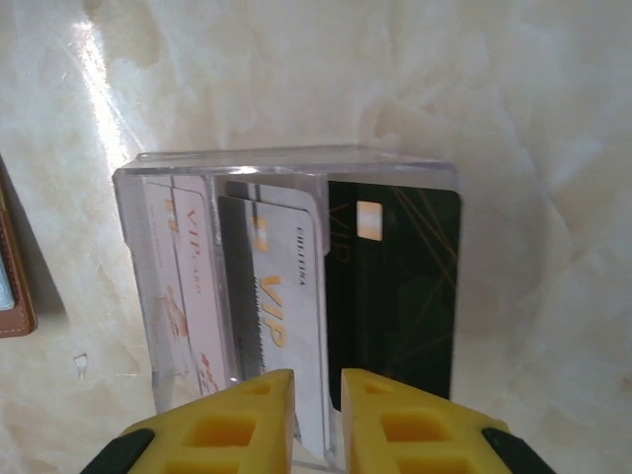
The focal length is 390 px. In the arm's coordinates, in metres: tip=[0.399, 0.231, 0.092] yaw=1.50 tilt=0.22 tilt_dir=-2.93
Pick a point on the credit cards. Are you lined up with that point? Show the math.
Credit cards: at (287, 297)
Going straight down, the gripper lands at: (323, 338)
Gap right in the image ≈ -0.012 m
Gap up in the image ≈ 0.010 m
Image right, in the arm's axes = (cos(yaw), sin(yaw)) = (cos(1.50), sin(1.50)) = (0.071, 0.997)
Image up, in the arm's axes = (-sin(yaw), cos(yaw)) = (-0.997, 0.071)
Move = gap right * image right + gap up * image up = -0.012 * (0.071, 0.997) + 0.010 * (-0.997, 0.071) = (-0.011, -0.011) m
New position = tip + move = (0.399, 0.231) + (-0.011, -0.011) = (0.388, 0.220) m
Length of the move = sqrt((-0.011)^2 + (-0.011)^2) = 0.016 m
Lined up (within 0.02 m)? 0.016 < 0.02, so yes
